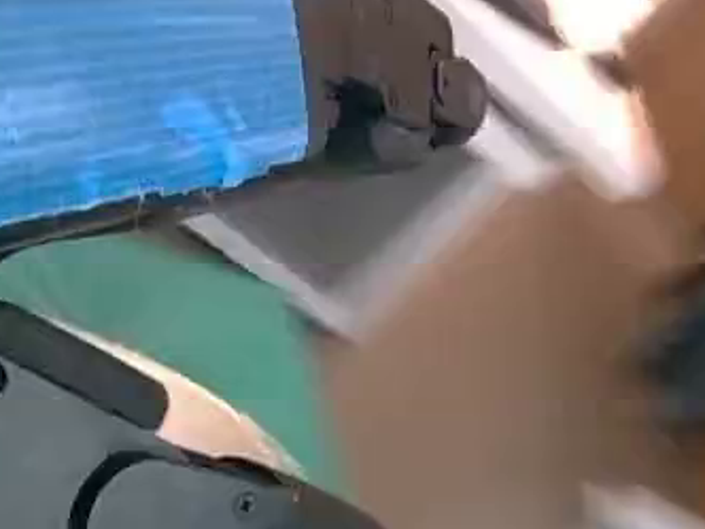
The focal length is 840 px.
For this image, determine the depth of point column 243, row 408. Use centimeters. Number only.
43.2

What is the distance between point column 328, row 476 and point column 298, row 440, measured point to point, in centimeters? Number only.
2.5

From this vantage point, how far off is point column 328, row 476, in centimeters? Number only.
44.0

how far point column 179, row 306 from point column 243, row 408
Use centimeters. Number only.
6.7

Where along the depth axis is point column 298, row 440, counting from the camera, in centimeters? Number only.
44.4

